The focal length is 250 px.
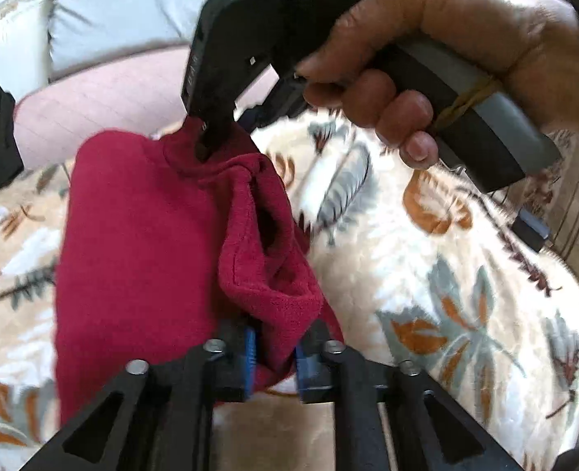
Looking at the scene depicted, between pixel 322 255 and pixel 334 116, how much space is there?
42.4 centimetres

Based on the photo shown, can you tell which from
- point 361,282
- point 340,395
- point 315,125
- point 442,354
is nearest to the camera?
point 340,395

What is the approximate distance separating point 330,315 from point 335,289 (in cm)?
3.6

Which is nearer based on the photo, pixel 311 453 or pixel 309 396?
pixel 309 396

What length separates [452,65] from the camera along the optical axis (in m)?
0.07

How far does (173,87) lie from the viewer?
374mm

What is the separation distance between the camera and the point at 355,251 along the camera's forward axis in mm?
219

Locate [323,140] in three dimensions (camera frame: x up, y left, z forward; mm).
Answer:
(165, -61, 418)

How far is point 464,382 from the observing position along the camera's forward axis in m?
0.13

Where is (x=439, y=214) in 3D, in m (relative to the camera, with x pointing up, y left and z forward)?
(0.026, -0.183, 0.269)

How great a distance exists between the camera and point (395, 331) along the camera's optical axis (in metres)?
0.16

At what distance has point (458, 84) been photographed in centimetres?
6.8

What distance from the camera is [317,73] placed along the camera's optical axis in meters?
0.09

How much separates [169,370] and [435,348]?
172 mm

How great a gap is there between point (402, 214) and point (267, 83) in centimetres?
38.0

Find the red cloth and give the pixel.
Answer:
(141,250)

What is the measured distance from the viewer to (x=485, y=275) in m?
0.20

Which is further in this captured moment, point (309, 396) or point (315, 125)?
point (315, 125)
